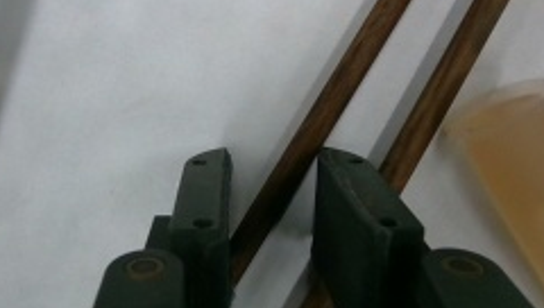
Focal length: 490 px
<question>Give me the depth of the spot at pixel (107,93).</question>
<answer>107 mm</answer>
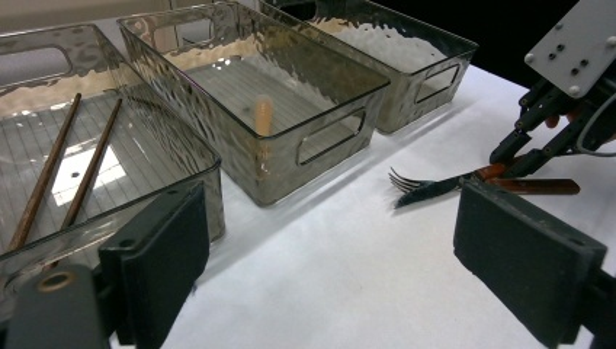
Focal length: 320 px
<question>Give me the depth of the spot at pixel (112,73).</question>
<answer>350 mm</answer>
